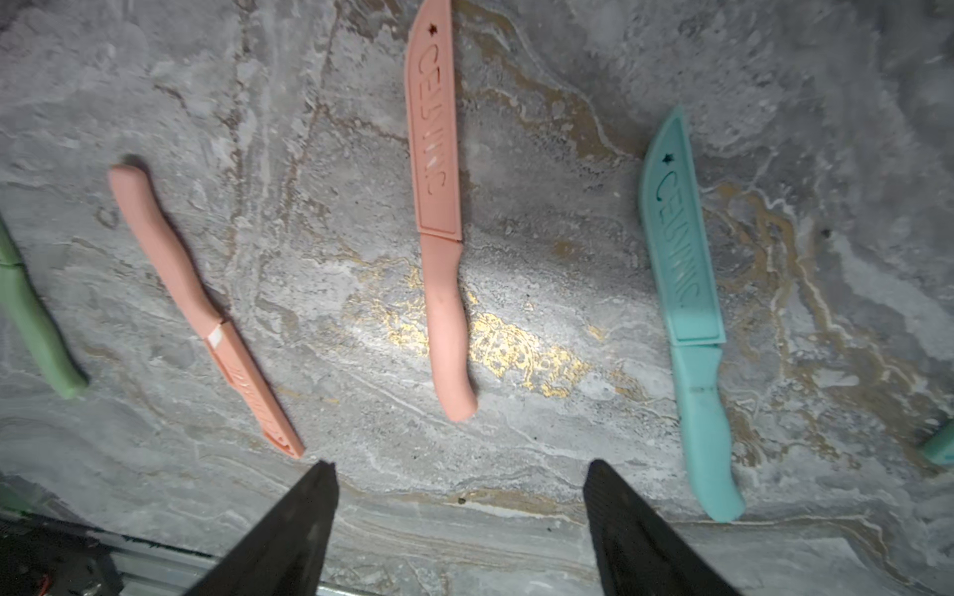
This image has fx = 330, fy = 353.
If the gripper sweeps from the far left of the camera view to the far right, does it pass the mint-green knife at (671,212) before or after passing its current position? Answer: after
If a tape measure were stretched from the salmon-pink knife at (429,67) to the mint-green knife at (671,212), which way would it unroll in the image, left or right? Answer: right
